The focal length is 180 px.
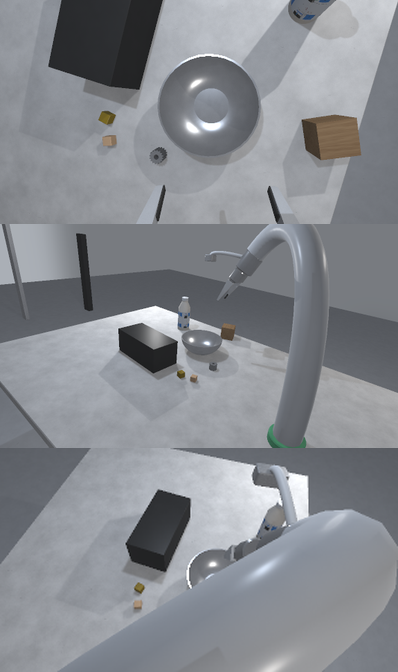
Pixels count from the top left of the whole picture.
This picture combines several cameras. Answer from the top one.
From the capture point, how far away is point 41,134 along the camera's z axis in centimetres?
42.3

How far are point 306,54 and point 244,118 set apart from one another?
161 mm

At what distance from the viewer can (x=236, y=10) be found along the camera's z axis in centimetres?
33.5

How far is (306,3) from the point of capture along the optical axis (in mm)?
261

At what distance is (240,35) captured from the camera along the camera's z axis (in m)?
0.336

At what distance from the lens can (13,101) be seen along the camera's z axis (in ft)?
1.408

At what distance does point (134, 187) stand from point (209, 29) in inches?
13.88

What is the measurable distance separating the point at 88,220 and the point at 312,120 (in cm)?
50.4

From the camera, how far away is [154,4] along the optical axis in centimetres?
33.5

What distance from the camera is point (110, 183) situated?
1.324ft

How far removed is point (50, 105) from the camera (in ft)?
1.359

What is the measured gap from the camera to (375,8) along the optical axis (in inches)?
11.60

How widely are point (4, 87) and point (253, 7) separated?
21.66 inches

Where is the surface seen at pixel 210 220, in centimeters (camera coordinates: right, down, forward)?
(2.5, 22.2, 37.1)

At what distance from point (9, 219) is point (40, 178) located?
137mm

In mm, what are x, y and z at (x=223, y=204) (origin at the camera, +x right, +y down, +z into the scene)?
(52, 185, 364)

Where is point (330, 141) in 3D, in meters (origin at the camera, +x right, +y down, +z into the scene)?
(0.203, 0.045, 0.268)
